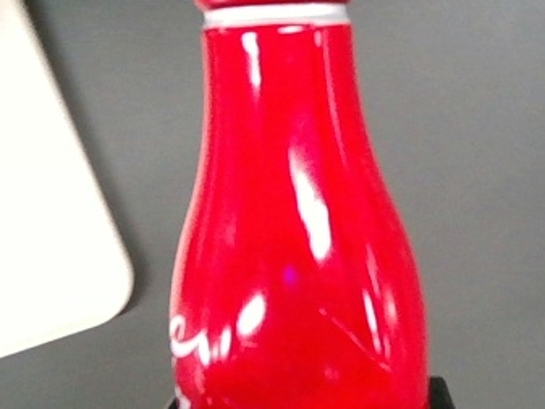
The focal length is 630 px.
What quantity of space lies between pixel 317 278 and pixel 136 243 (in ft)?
1.105

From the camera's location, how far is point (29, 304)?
1.415ft

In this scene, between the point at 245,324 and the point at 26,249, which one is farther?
the point at 26,249

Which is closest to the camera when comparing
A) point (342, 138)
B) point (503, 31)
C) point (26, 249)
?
point (342, 138)

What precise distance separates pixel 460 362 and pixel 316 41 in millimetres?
386

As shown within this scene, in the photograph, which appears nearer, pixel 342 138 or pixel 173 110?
pixel 342 138

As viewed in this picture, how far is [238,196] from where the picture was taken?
106mm

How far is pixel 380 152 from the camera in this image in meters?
0.406

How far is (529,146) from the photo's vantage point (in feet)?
1.324

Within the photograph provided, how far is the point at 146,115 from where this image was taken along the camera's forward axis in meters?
0.409

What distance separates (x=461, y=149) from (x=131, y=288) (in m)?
0.239

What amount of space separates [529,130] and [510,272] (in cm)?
10.0

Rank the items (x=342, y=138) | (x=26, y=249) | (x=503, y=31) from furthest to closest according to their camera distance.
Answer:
(x=26, y=249), (x=503, y=31), (x=342, y=138)

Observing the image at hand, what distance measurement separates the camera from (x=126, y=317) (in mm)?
436

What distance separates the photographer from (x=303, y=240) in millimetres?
104

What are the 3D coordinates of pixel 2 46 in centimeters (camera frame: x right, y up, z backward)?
(-16.6, 9.8, -40.4)

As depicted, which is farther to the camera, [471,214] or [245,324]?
[471,214]

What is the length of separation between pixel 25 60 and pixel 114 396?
23.1cm

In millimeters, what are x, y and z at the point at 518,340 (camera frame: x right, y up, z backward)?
(177, -98, -433)

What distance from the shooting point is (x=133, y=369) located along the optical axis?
1.454ft

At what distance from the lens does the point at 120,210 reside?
424mm

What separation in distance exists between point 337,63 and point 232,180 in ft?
0.087

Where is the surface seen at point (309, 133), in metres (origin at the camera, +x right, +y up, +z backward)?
(0.006, 0.012, -0.103)
